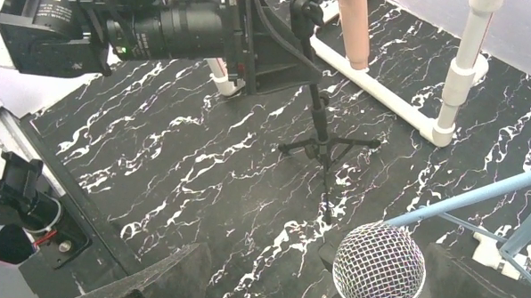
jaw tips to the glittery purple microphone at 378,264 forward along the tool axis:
1.7 cm
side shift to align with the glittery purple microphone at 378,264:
right: 3.0 cm
